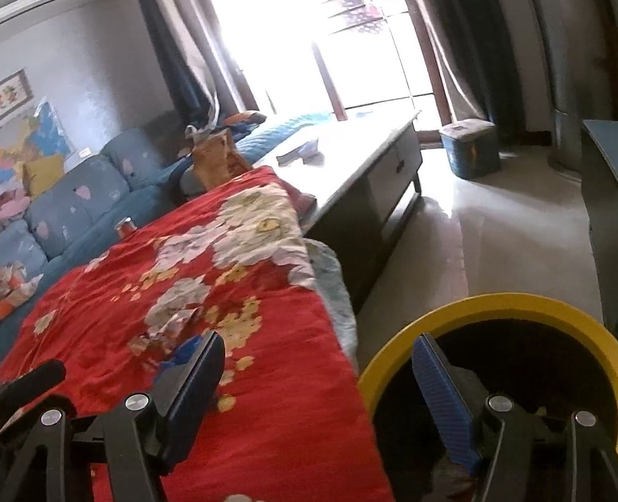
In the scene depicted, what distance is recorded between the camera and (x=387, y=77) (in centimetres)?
200.6

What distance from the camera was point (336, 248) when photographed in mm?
894

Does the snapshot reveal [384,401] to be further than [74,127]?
No

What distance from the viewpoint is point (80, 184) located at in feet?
7.166

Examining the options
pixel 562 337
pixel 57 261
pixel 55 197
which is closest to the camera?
pixel 562 337

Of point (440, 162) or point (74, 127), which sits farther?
point (74, 127)

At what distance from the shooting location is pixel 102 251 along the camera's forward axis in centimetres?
172.1

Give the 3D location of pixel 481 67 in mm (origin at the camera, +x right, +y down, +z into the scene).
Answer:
(889, -964, 1303)

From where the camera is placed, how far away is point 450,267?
1.076m

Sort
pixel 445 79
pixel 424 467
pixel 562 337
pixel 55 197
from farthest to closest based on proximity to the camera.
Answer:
pixel 55 197 → pixel 445 79 → pixel 424 467 → pixel 562 337

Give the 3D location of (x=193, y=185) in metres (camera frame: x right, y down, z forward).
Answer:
(-0.760, -0.430, 1.998)

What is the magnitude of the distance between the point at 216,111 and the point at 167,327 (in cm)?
251.7

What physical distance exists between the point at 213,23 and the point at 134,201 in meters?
1.662

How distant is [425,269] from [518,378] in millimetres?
851

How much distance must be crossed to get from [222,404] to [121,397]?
148 millimetres

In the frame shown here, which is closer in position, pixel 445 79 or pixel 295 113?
pixel 445 79

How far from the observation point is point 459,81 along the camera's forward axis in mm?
1419

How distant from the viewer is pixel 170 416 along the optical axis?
72mm

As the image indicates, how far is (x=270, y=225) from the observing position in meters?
0.456

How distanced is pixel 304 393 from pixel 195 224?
0.493 metres

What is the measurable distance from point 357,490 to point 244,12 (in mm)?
2928

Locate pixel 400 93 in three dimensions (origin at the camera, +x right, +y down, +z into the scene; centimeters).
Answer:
(64.5, -112.6, 203.5)

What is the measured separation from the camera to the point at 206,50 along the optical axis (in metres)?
2.277
